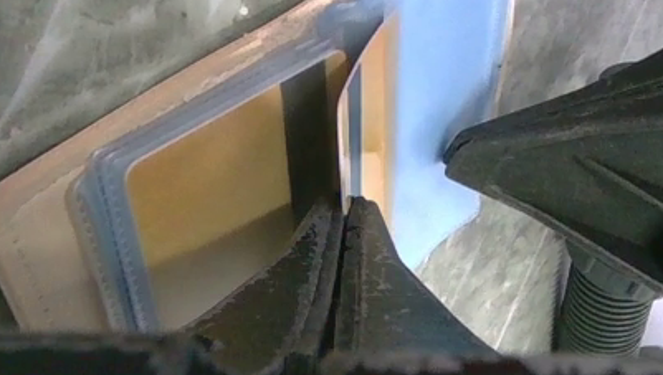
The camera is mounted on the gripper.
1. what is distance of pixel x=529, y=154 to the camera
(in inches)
Maybe 7.8in.
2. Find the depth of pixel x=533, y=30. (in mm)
Close to 253mm.
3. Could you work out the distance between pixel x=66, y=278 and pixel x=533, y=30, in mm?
Approximately 191mm.
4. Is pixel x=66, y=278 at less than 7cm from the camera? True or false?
False
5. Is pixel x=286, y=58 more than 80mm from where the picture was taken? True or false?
True
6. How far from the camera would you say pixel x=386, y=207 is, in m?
Approximately 0.191m.
